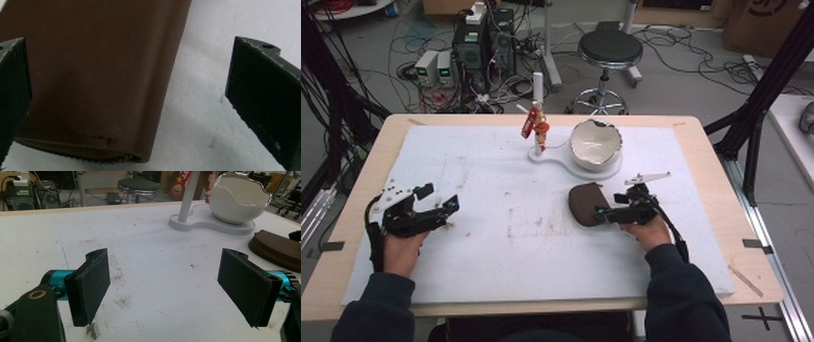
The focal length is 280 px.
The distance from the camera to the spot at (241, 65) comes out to 0.096 meters.
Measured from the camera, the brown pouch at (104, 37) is 0.108 meters away.
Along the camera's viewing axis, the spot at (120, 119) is 0.094 meters out.
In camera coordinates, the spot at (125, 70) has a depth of 0.101 meters.
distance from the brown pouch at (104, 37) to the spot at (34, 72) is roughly 0.030 meters
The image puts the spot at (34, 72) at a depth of 0.095 meters.
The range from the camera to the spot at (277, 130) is 0.083 meters.
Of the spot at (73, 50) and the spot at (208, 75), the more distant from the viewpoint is the spot at (208, 75).
